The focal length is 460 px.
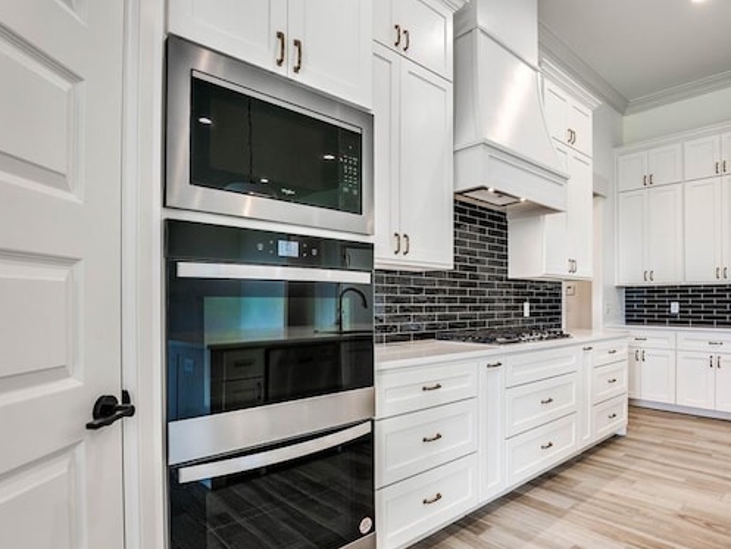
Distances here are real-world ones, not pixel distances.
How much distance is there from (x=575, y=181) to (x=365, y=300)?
263 centimetres

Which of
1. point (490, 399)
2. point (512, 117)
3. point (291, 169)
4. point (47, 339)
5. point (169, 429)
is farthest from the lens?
point (512, 117)

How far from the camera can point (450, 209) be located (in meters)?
2.50

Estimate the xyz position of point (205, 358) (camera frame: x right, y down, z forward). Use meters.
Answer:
(-0.44, 0.23, 1.32)

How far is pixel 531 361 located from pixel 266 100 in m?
1.97

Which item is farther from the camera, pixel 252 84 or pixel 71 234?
pixel 252 84

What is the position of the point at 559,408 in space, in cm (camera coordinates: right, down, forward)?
(124, 85, 280)

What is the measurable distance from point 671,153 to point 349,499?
185 inches

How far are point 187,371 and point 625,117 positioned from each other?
5.57 meters

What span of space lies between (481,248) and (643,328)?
239 centimetres

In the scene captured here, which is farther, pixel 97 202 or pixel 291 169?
pixel 291 169

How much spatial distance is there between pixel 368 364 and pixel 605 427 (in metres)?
2.50

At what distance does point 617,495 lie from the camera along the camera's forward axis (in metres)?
2.52

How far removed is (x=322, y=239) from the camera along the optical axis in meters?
1.60

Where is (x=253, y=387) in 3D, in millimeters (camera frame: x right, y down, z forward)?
(-331, 342, 1416)

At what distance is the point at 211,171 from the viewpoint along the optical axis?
1365 millimetres

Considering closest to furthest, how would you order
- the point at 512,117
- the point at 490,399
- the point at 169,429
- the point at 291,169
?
1. the point at 169,429
2. the point at 291,169
3. the point at 490,399
4. the point at 512,117

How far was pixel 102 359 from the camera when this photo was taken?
3.49 ft

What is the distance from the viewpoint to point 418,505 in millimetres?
1976

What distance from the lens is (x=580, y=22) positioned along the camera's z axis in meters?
3.68

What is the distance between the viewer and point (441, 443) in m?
2.06

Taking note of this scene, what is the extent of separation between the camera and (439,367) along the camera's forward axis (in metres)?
2.04

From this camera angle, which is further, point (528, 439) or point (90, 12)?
point (528, 439)
